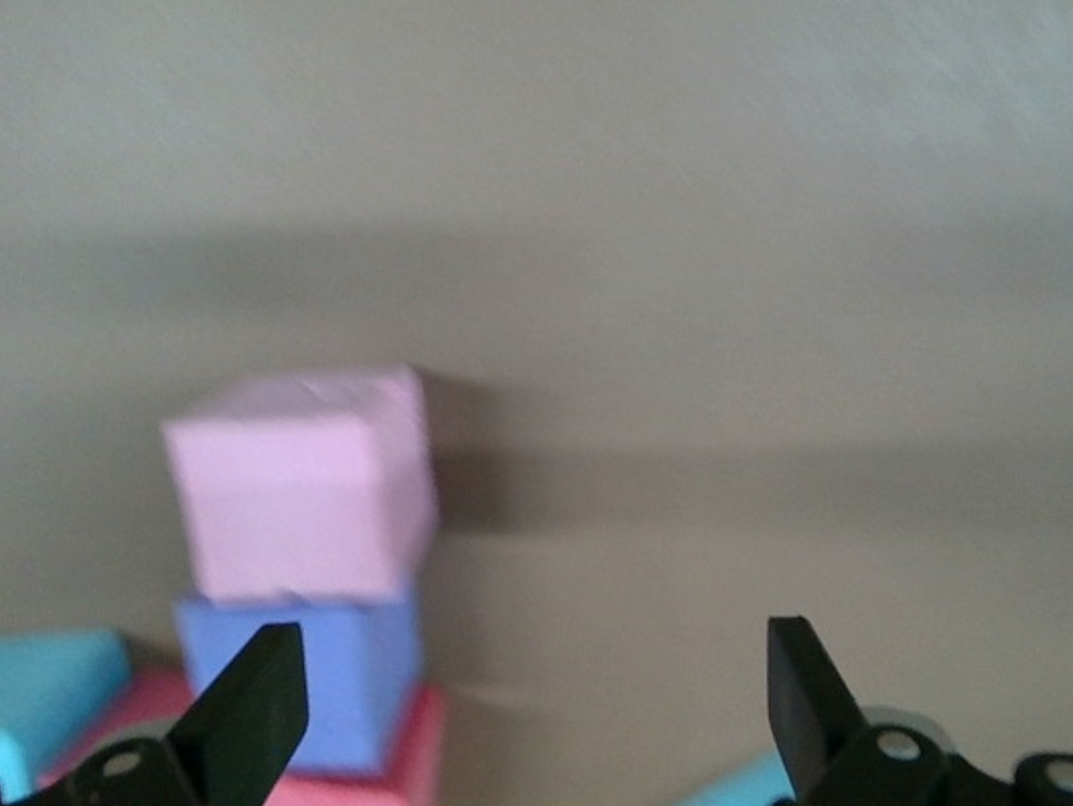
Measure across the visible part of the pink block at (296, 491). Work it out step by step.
Actual size ~ 8.4 cm
Edges: (183, 505), (430, 475)
Size in the image = sqrt((430 - 183)**2 + (505 - 475)**2) = 249 px
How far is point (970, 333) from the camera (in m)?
0.281
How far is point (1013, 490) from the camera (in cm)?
29.4
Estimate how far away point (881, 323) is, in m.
0.282
